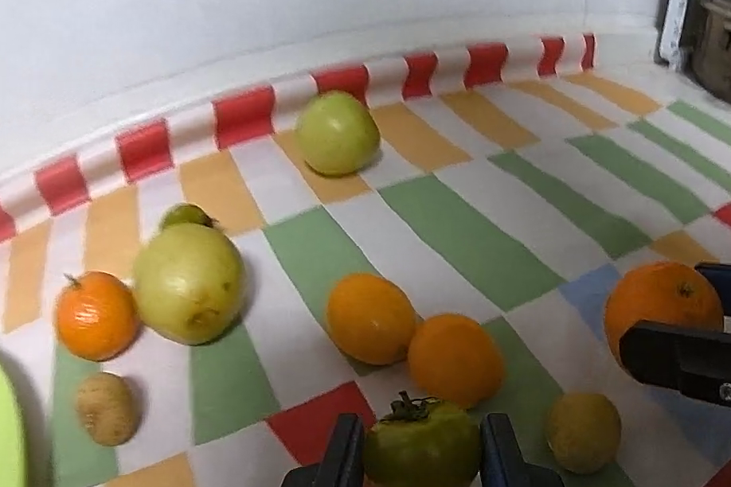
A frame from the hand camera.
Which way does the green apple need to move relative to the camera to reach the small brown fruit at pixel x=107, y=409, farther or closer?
Closer.
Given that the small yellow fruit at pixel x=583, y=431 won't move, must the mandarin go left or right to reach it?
Right.
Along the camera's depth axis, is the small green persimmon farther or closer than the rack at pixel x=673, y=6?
Closer.
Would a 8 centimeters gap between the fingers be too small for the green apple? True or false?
False.
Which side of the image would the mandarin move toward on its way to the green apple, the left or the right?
Right.
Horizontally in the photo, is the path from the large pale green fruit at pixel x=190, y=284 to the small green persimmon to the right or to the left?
Right.
